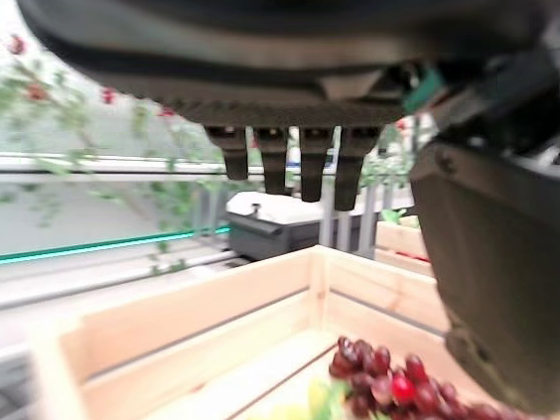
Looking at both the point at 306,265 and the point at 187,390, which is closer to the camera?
the point at 187,390

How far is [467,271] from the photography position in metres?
0.07

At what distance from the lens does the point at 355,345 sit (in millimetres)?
345

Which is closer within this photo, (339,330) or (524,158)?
(524,158)

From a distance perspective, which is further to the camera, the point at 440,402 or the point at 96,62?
the point at 440,402

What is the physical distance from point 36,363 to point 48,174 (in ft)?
1.64

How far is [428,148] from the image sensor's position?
6.7 cm

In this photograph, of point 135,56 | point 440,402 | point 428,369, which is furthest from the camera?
point 428,369

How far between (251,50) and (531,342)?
82 mm

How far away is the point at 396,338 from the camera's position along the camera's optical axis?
14.83 inches

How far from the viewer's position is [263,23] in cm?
4.6

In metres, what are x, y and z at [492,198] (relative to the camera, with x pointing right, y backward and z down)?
(0.041, -0.057, -0.002)

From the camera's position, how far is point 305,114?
6.7 centimetres

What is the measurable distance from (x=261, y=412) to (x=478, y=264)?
0.30 metres

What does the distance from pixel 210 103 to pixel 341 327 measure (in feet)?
1.43

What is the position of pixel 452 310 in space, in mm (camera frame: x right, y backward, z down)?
(49, -83, 28)

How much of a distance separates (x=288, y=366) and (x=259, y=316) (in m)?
0.07

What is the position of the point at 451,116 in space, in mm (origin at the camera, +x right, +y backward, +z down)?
(34, -60, -19)

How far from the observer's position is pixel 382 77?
0.05 meters

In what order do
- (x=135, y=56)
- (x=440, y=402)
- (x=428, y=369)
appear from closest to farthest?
1. (x=135, y=56)
2. (x=440, y=402)
3. (x=428, y=369)

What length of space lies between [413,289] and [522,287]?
33.1 cm

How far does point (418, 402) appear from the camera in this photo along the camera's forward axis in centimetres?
25.4

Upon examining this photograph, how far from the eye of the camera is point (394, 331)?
37.9 cm
